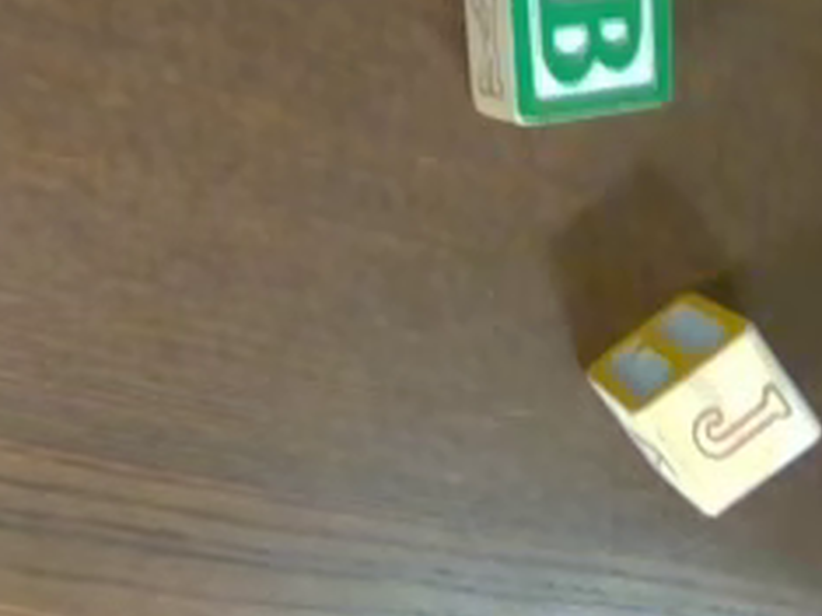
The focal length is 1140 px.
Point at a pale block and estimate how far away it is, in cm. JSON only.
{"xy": [694, 386], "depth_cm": 22.8}
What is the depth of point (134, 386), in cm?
24.9
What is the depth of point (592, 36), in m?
0.207
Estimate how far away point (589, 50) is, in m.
0.207
